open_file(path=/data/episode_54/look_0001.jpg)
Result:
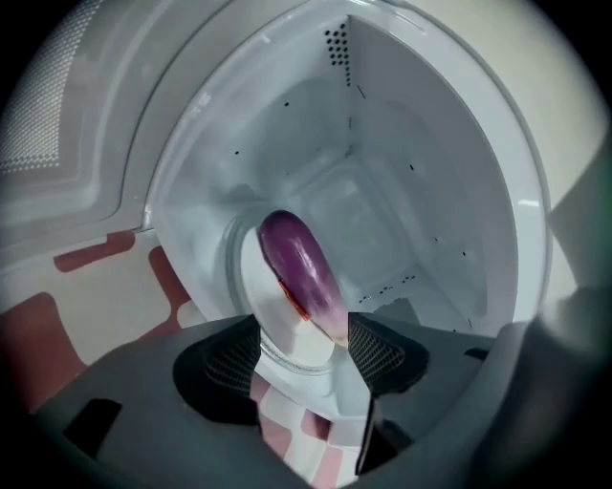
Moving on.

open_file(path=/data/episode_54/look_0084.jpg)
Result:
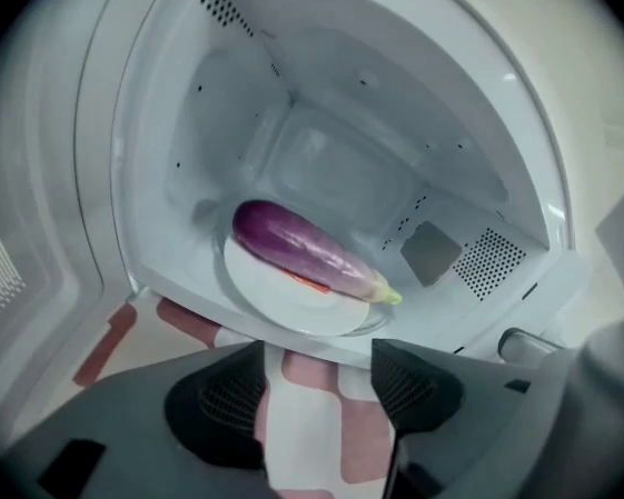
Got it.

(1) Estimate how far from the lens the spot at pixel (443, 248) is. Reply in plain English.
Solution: Roughly 19.2cm from the viewpoint.
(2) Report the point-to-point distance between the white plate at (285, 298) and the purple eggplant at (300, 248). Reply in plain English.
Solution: Roughly 4.4cm.
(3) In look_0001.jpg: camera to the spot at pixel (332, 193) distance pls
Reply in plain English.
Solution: About 28.9cm from the camera.
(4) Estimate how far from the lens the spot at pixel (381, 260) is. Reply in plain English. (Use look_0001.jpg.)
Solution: 28.7cm from the camera.
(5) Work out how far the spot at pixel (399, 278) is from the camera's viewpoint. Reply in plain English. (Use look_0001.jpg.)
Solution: Close to 27.3cm.
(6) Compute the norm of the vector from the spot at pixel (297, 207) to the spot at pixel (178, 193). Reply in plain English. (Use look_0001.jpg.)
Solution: I get 24.2cm.
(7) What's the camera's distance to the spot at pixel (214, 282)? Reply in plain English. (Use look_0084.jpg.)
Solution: Maybe 12.3cm.
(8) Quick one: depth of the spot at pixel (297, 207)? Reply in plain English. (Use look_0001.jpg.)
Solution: The depth is 31.7cm.
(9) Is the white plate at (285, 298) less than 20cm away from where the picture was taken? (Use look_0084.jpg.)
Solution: yes
